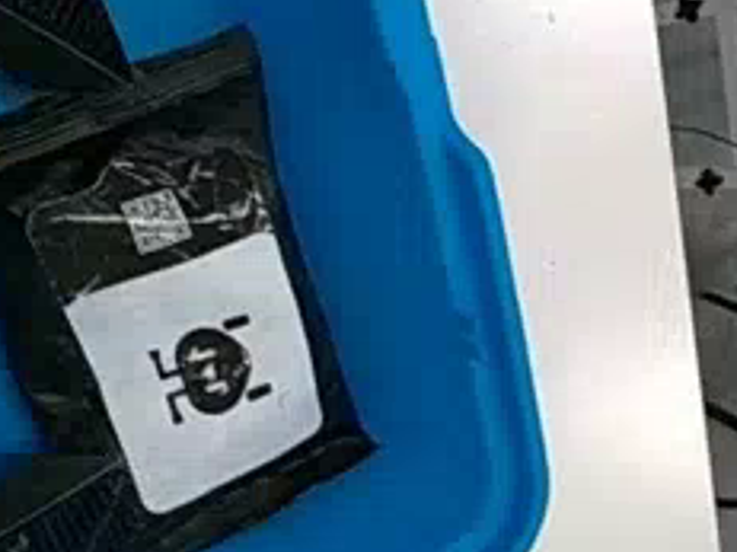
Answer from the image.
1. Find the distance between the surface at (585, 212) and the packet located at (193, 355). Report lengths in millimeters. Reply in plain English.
My estimate is 199 mm.
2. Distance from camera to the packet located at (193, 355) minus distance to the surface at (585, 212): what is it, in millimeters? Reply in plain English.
About -125 mm.
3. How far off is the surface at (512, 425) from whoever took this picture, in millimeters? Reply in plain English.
197 mm or so.
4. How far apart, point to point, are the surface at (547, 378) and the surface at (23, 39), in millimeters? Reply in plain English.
Around 248 mm.
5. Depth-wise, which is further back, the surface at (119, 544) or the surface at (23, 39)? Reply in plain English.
the surface at (119, 544)
